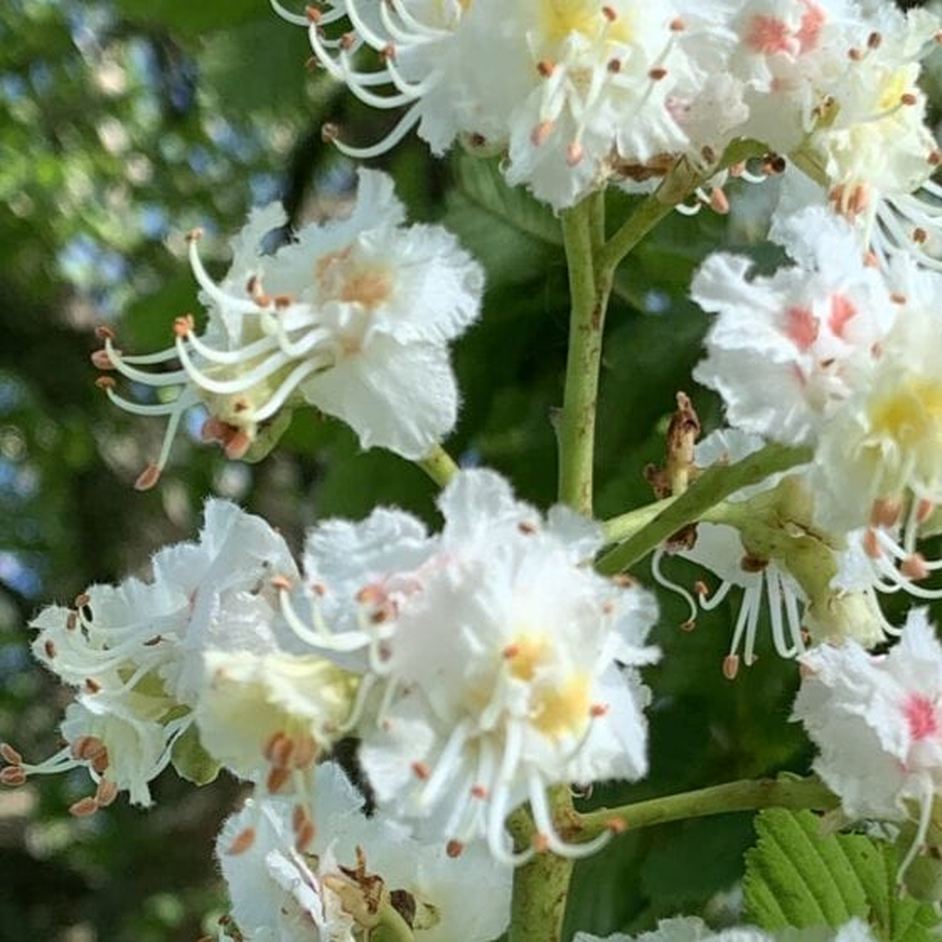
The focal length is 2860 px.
How far away from the viewer does the white flower cluster at (315, 332) sit? -> 27.2 cm.
If I'm looking through this camera, how far away is the white flower at (509, 673)? -> Roughly 24.6 cm.
What's the camera's distance to the spot at (647, 12)? -> It's roughly 26.8 cm from the lens.
In this picture, how far from the camera is the spot at (565, 619)? -> 25.0 cm from the camera.
More than 20 cm between the camera and the spot at (797, 868)? Write 1 for yes and 0 for no. -> 1
